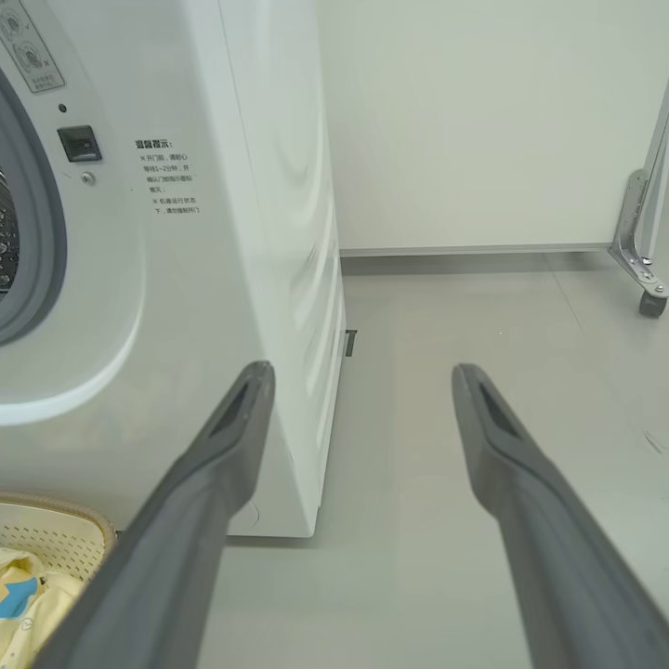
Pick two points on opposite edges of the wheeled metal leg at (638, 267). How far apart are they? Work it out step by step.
True size ≈ 24.3 cm
Endpoints: (624, 195), (648, 316)
Size in the image = √((648 − 624)² + (316 − 195)²) = 123 px
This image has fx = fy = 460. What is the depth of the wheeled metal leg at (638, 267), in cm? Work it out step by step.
Distance from the camera = focal length × true size / size in the image = 460 × 24.3 / 123 = 90.9 cm
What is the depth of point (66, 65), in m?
0.248
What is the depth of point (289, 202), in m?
0.415
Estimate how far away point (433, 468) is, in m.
0.610
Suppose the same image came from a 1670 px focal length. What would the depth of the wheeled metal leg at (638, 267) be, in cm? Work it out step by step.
Distance from the camera = focal length × true size / size in the image = 1670 × 24.3 / 123 = 329.9 cm
